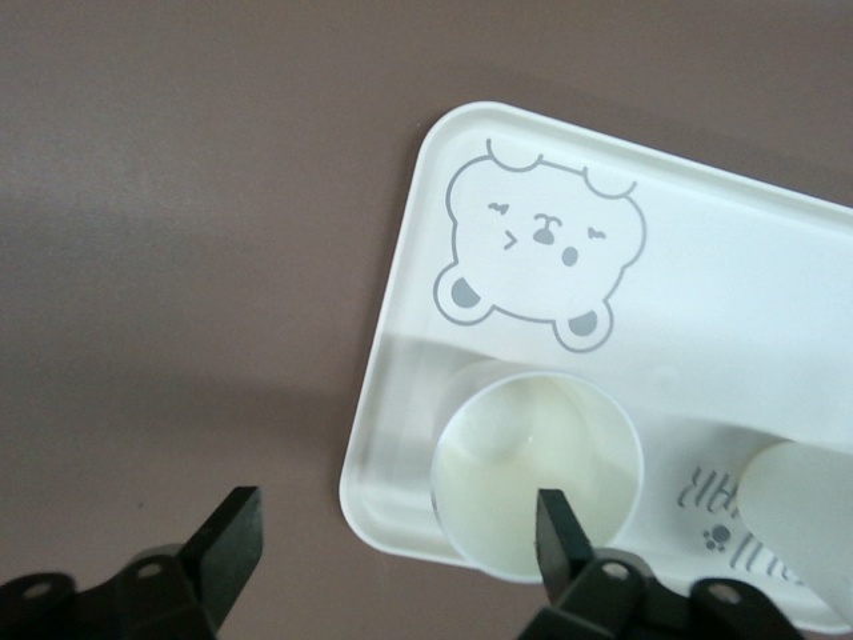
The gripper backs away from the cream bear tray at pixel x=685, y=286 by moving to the left.
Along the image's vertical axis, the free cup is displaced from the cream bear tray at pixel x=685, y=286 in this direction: down.
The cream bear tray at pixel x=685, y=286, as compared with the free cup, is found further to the right in the image.
